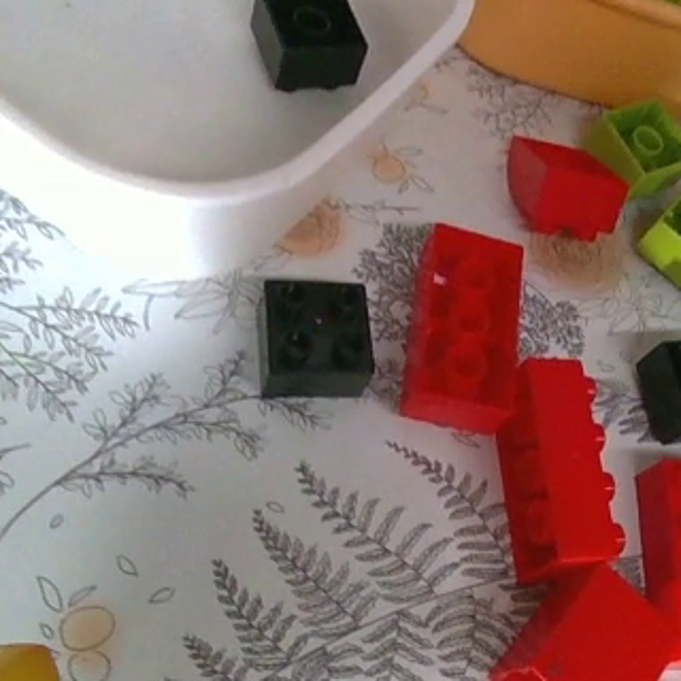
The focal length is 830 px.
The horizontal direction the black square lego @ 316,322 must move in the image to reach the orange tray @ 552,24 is right.
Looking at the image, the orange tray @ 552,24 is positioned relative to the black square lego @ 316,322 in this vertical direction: up.
